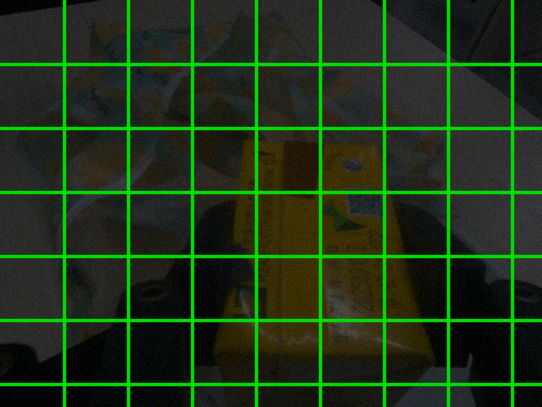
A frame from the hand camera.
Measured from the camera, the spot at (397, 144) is 24.7cm away.
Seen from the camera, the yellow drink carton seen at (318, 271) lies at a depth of 8.0cm.
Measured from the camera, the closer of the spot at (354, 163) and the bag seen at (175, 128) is the spot at (354, 163).
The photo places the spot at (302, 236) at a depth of 8.6cm.
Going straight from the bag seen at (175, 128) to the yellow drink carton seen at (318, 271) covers 25.5cm.
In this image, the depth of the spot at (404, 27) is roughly 50.0cm.
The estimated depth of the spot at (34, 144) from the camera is 24.3cm.
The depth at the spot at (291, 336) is 7.0cm.
